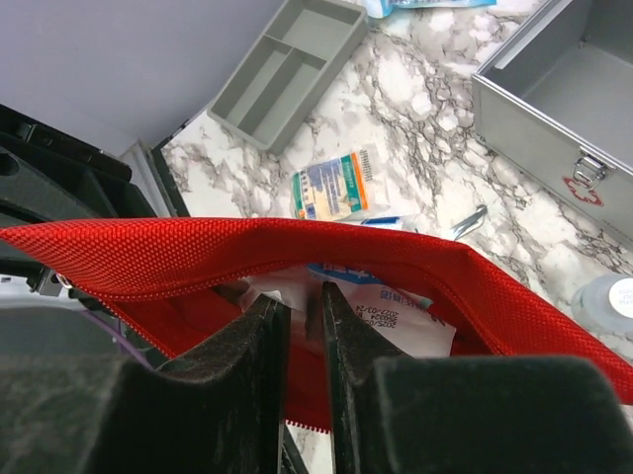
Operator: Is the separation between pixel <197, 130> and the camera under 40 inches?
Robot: Yes
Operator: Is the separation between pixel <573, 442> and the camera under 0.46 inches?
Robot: No
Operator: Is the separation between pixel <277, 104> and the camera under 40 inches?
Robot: Yes
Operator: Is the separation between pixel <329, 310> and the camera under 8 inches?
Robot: Yes
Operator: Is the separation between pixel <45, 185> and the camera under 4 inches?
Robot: No
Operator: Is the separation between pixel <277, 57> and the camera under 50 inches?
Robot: Yes
